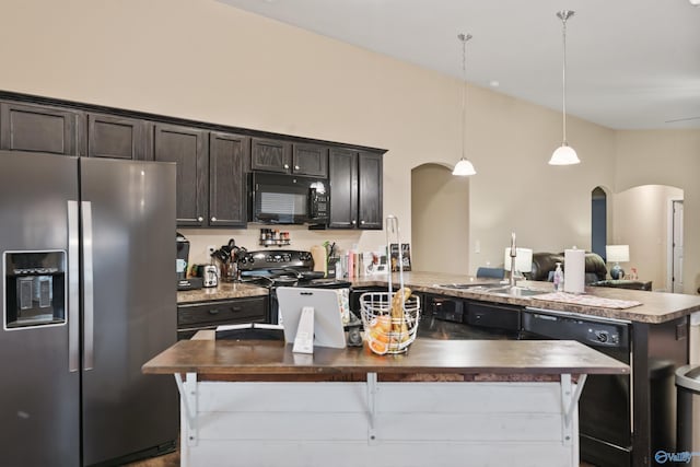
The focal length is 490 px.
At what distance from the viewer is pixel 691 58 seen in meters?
5.34

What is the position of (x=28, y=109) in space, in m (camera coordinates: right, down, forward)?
(-1.91, -0.74, 2.90)

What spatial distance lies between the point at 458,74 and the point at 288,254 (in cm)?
325

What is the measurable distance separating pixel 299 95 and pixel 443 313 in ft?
8.10

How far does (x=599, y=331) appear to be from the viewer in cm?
270

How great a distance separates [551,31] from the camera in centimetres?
460

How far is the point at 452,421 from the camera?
1.78m

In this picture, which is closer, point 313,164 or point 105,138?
point 105,138

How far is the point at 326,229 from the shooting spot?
15.1 feet

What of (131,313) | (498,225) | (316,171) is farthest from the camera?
(498,225)

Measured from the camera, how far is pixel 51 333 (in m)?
2.58

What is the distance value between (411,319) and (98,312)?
1887 millimetres

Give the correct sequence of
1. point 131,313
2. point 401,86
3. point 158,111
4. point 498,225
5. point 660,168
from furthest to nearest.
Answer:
point 660,168
point 498,225
point 401,86
point 158,111
point 131,313

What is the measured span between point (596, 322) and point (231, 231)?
284 cm

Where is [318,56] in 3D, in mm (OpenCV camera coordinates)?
(-308, -1753, 4816)

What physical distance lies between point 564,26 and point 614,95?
2809 millimetres

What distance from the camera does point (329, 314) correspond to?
5.70ft

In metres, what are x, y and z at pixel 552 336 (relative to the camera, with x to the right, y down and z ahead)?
(1.23, 0.62, 2.95)

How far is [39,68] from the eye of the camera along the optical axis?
325cm

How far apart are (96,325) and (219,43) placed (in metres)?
2.57

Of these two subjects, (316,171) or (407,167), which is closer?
(316,171)

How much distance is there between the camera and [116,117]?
3.26 meters

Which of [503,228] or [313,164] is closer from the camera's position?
[313,164]
